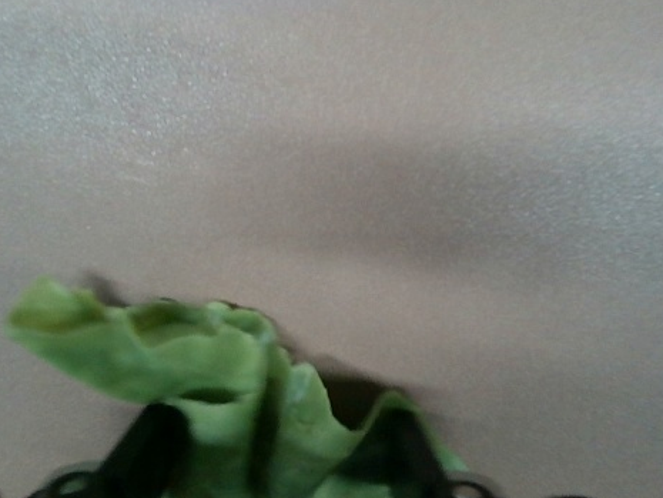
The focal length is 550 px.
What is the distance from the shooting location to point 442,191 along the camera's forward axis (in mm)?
141

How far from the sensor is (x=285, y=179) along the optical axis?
0.460 ft

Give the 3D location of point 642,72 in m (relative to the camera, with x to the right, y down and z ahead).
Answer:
(0.075, -0.043, 0.135)

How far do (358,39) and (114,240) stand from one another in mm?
81

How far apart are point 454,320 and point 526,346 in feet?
0.068

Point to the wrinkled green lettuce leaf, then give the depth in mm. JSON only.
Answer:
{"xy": [233, 441], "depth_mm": 131}

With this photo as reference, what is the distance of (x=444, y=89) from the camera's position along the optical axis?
136 millimetres

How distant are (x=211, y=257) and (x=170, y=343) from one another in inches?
1.01

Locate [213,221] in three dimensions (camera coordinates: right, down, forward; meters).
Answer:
(-0.031, -0.007, 0.143)

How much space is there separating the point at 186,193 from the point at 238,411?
0.056 metres

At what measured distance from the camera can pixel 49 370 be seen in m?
0.151

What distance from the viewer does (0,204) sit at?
0.142 metres

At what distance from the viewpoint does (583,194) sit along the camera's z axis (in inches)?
5.53

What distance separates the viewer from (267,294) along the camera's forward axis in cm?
14.6

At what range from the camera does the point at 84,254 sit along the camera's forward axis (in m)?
0.144
